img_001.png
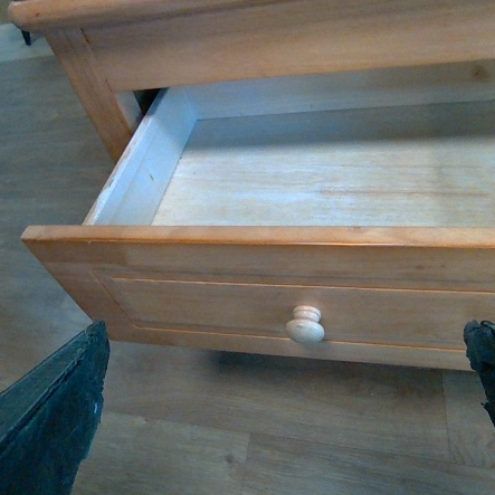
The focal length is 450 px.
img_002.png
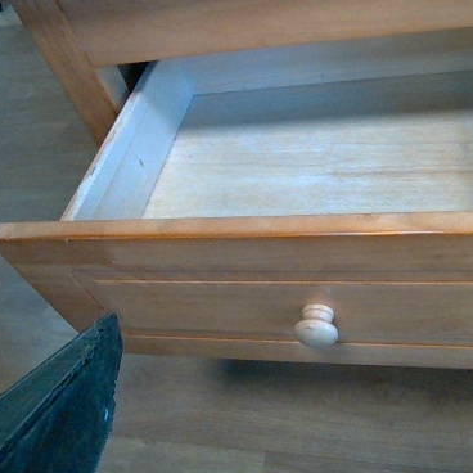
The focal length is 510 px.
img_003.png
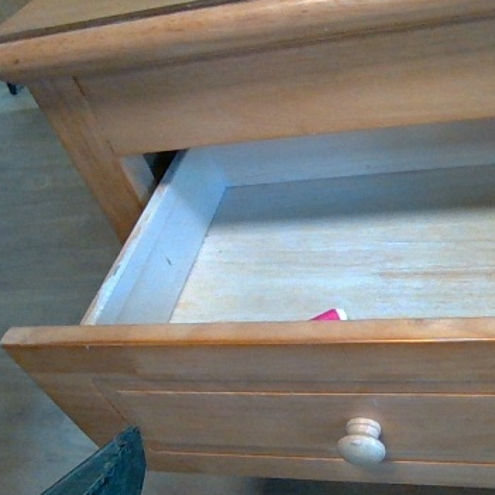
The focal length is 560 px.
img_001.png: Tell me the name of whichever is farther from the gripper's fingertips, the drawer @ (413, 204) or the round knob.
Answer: the drawer
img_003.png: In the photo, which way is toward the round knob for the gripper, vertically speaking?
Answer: down
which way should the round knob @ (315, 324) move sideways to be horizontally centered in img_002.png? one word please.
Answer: left
